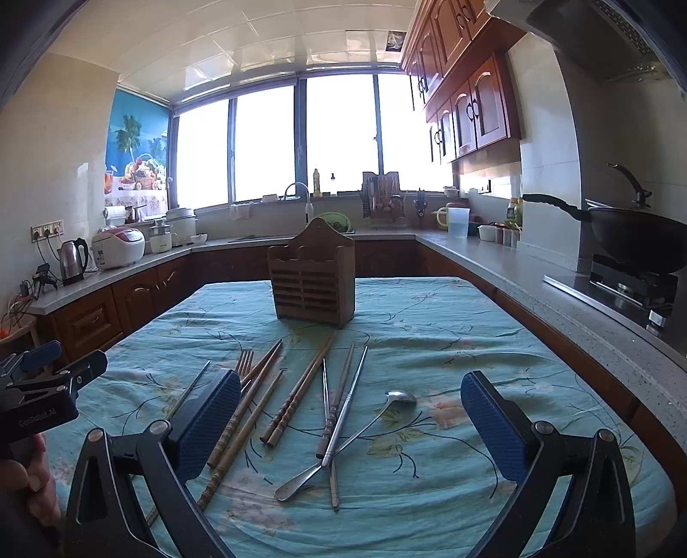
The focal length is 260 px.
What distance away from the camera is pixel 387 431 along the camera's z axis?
22.4cm

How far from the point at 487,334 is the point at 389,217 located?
1513 mm

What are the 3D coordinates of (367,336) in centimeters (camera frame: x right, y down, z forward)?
(3.0, 6.7, 41.6)

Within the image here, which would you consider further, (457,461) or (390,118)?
(390,118)

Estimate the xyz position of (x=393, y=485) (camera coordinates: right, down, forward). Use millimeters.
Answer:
(35, 148, 164)

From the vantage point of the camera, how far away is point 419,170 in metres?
1.97

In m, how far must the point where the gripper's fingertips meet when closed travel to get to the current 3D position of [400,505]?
0.12

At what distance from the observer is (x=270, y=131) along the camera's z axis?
192.3 centimetres

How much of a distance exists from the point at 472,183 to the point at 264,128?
5.913 feet

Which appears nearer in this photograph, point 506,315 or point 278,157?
point 506,315

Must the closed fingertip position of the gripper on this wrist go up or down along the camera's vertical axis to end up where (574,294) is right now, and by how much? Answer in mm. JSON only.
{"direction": "up", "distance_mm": 37}

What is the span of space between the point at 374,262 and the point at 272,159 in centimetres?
136.2

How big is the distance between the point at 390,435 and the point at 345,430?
0.140 feet

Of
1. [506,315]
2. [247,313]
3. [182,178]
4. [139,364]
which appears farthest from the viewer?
[182,178]

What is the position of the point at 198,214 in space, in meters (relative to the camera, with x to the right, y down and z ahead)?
(-1.317, -0.699, 1.968)

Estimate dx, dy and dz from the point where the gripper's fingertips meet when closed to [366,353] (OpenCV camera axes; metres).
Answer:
(0.023, 0.047, 0.237)

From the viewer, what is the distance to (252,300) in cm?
60.3

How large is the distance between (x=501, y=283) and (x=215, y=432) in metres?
0.59

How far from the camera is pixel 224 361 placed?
1.142 feet

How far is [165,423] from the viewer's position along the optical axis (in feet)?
0.20

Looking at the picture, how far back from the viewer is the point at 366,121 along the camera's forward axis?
1876mm

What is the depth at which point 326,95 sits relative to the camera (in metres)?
1.81

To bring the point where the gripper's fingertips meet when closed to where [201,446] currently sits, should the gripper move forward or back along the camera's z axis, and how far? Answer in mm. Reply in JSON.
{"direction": "back", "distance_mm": 64}

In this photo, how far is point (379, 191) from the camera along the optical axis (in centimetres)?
170.9

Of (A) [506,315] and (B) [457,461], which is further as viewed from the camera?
(A) [506,315]

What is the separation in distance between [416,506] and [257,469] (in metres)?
0.13

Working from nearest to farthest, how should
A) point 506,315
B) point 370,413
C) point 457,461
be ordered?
point 457,461, point 370,413, point 506,315
